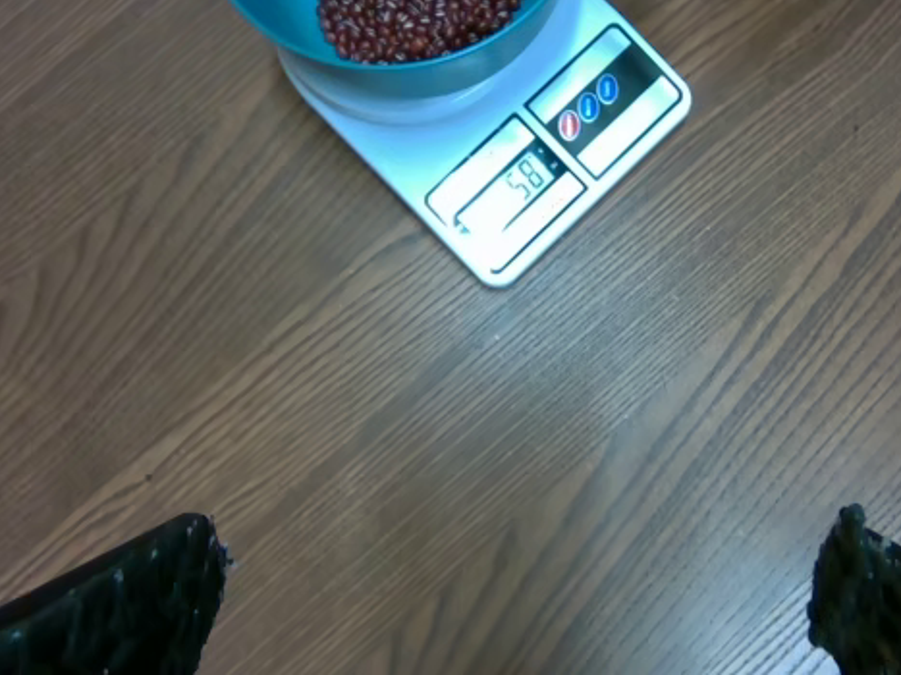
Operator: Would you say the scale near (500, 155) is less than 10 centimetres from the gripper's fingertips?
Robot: No
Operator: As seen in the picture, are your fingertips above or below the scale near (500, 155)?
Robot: Below
